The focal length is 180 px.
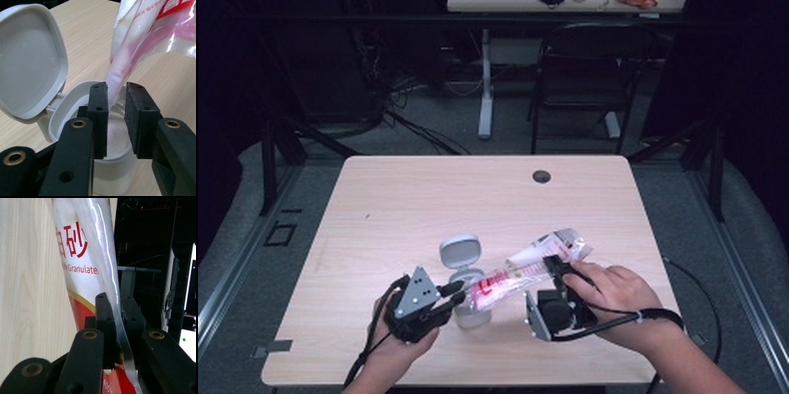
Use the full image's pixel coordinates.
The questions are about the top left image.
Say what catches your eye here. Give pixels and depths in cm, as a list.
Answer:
- lid [19, 61]: 12.9 cm

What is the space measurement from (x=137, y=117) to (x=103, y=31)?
400 mm

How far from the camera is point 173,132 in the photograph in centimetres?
6.8

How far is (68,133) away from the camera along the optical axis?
0.068m

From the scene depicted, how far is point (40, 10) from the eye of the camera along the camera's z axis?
0.130 m

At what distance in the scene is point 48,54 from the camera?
0.155m

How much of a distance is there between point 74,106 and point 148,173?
12.1cm

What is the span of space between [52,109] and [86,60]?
0.230 m

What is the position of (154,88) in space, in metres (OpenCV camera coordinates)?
(0.095, -0.016, 0.298)

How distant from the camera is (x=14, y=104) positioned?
13.0 centimetres

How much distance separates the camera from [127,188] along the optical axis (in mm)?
196

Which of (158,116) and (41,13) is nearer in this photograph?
(158,116)

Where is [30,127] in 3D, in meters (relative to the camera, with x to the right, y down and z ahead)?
(-0.101, 0.044, 0.271)

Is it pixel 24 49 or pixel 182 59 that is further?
pixel 182 59

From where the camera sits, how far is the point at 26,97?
140 millimetres

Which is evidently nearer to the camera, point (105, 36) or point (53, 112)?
point (53, 112)

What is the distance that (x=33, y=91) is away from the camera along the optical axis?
14.6 cm

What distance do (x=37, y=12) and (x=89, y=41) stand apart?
0.964ft
